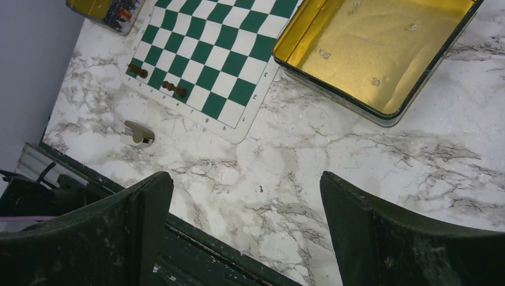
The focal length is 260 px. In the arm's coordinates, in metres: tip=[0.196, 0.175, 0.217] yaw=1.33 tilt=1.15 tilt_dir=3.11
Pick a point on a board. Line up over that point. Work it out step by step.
Board: pixel (205, 40)
Going straight down, the gripper lands at: (318, 192)
Error right in the picture ≈ -0.174 m
Error up in the picture ≈ 0.264 m
Picture right, in the arm's axes = (cos(yaw), sin(yaw)) = (cos(1.33), sin(1.33)) = (0.238, 0.971)
Picture up, in the arm's axes = (-sin(yaw), cos(yaw)) = (-0.971, 0.238)
Move = error right × picture right + error up × picture up = -0.174 × (0.238, 0.971) + 0.264 × (-0.971, 0.238) = (-0.298, -0.106) m
Goal = tip + move = (0.196, 0.175) + (-0.298, -0.106) = (-0.102, 0.069) m
Length of the move = √((-0.298)² + (-0.106)²) = 0.316 m
Lined up before the move (within 0.02 m)? 0.316 ≥ 0.02, so no
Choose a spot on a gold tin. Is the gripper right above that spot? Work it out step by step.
Gold tin: pixel (362, 47)
Going straight down, the gripper lands at: (318, 192)
Error right in the picture ≈ 0.070 m
Error up in the picture ≈ 0.180 m
Picture right, in the arm's axes = (cos(yaw), sin(yaw)) = (cos(1.33), sin(1.33)) = (0.238, 0.971)
Picture up, in the arm's axes = (-sin(yaw), cos(yaw)) = (-0.971, 0.238)
Move = error right × picture right + error up × picture up = 0.070 × (0.238, 0.971) + 0.180 × (-0.971, 0.238) = (-0.158, 0.111) m
Goal = tip + move = (0.196, 0.175) + (-0.158, 0.111) = (0.038, 0.286) m
Length of the move = √((-0.158)² + 0.111²) = 0.193 m
Lined up (within 0.02 m)? 0.193 ≥ 0.02, so no
